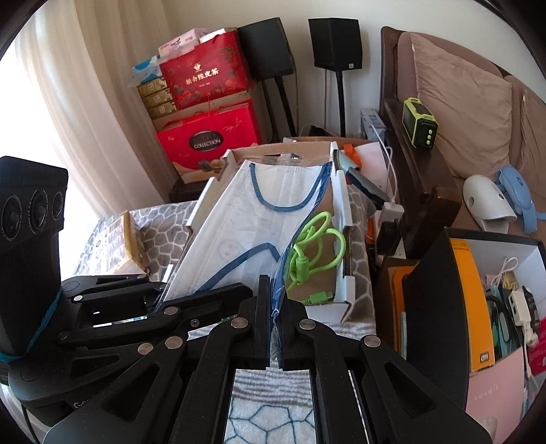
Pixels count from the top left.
Taking 30 cm as the threshold, is the black-and-white box at <444, 273> beyond it from the camera? No.
Of the surface at <391, 195> and the mask bag at <253, 225>, which one is farther from the camera? The surface at <391, 195>.
Measure the black-and-white box at <444, 273> to the surface at <261, 361>, straight line. 18.9 cm.
So how far away from us is the surface at <261, 361> in this picture? 6.6 cm.
What distance is the surface at <380, 323> from the camera at? 25.7 cm.
Which is nearer to us in this shot, the surface at <188, 311> or the surface at <98, 175>? The surface at <188, 311>.
